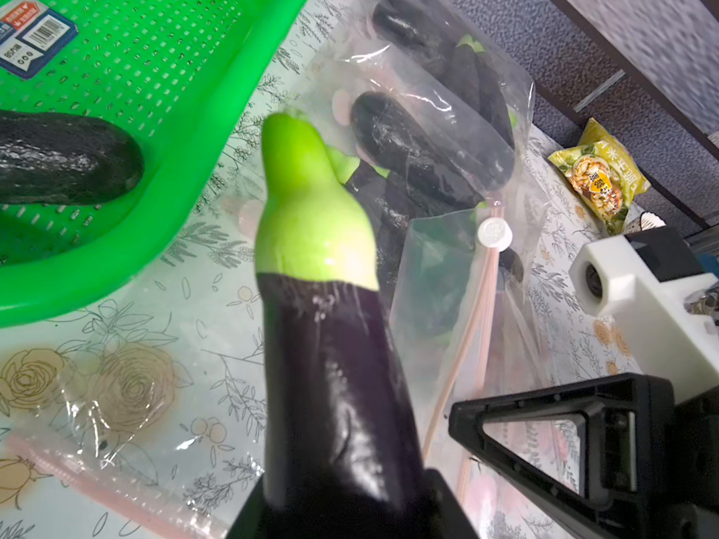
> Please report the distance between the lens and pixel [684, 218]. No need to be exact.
It's 72 cm away.
